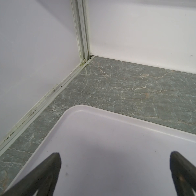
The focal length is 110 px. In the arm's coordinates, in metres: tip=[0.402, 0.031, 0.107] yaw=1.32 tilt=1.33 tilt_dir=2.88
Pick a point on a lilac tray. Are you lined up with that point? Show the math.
Lilac tray: pixel (123, 134)
Going straight down, the gripper lands at: (109, 188)
Gap right in the picture ≈ 0.025 m
Gap up in the picture ≈ 0.076 m
Picture right, in the arm's axes = (cos(yaw), sin(yaw)) = (cos(1.32), sin(1.32)) = (0.248, 0.969)
Picture up, in the arm's axes = (-sin(yaw), cos(yaw)) = (-0.969, 0.248)
Move = gap right × picture right + gap up × picture up = 0.025 × (0.248, 0.969) + 0.076 × (-0.969, 0.248) = (-0.067, 0.043) m
Goal = tip + move = (0.402, 0.031) + (-0.067, 0.043) = (0.335, 0.074) m
Distance to move = √((-0.067)² + 0.043²) = 0.080 m
Lined up (within 0.02 m)? 0.080 ≥ 0.02, so no
